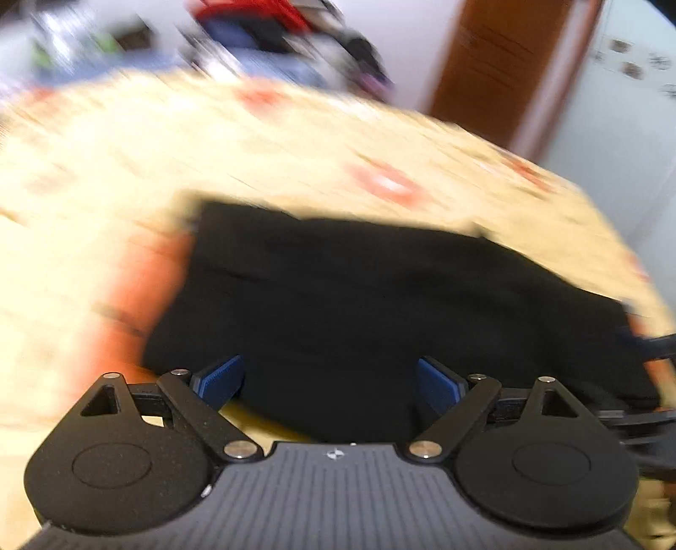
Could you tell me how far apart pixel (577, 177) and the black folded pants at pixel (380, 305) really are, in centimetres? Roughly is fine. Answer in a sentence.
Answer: The vector from pixel (577, 177) to the black folded pants at pixel (380, 305) has a length of 134 cm.
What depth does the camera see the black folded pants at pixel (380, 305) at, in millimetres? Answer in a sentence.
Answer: The black folded pants at pixel (380, 305) is at a depth of 224 mm.
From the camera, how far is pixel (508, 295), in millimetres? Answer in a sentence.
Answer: The camera sees pixel (508, 295) at a depth of 269 mm.
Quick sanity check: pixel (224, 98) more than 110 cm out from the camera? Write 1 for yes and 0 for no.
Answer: 0
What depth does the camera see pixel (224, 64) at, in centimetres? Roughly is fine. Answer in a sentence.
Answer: Seen from the camera, pixel (224, 64) lies at a depth of 65 cm.
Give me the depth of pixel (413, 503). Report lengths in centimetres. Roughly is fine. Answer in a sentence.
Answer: Pixel (413, 503) sits 4 cm from the camera.
